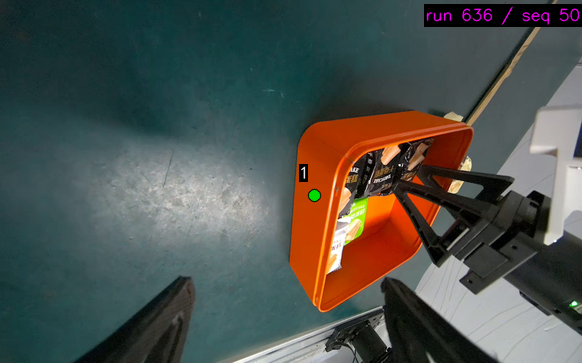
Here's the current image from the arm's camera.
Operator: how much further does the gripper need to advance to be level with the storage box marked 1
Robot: approx. 8.1 cm
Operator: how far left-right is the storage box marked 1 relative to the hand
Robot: 2.1 cm right
